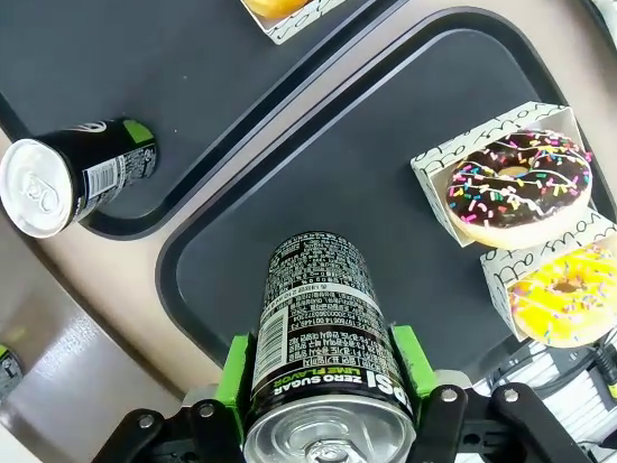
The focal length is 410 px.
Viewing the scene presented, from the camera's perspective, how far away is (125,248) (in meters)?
0.306

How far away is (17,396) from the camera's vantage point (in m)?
0.375

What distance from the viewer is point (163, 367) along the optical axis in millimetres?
344

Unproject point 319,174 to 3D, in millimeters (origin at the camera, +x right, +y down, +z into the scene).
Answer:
(7, -40, 282)

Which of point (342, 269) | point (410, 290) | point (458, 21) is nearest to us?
point (342, 269)

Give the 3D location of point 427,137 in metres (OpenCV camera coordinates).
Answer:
(0.084, -0.066, 0.271)

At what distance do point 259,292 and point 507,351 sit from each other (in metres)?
0.226

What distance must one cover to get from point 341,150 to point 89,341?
0.941 ft

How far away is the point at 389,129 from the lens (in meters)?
0.270

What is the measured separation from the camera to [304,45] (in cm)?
25.3

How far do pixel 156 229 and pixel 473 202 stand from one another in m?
0.224

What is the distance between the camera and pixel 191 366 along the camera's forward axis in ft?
1.121

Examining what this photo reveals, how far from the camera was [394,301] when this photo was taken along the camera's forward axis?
0.314 metres

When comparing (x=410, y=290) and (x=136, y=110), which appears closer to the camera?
(x=136, y=110)

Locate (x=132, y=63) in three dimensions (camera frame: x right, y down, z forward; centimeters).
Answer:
(-12.6, -12.1, 25.7)

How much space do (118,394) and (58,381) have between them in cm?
7.6

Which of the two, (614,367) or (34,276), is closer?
(34,276)

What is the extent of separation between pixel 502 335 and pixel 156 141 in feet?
1.068

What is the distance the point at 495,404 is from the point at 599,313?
0.600ft

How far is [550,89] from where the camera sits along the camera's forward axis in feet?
0.816

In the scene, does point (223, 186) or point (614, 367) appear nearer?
point (223, 186)

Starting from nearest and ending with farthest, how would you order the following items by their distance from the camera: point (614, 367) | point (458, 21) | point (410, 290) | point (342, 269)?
point (342, 269), point (458, 21), point (410, 290), point (614, 367)

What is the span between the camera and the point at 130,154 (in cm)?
23.2
